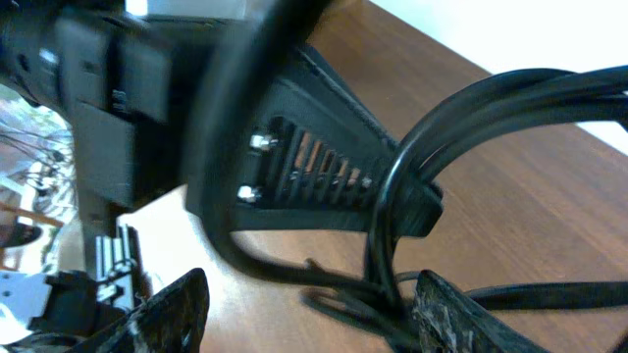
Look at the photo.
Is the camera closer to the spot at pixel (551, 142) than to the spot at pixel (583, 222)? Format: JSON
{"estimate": false}
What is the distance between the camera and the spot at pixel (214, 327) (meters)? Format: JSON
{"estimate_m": 0.46}
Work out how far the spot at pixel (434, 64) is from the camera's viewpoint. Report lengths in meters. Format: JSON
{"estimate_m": 0.66}
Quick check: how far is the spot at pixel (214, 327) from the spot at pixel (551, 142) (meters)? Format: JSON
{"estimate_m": 0.58}
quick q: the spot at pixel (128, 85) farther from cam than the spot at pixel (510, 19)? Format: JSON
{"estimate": false}
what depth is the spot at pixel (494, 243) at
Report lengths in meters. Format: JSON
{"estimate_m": 0.43}
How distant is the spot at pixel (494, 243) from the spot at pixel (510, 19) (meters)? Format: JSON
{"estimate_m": 0.36}
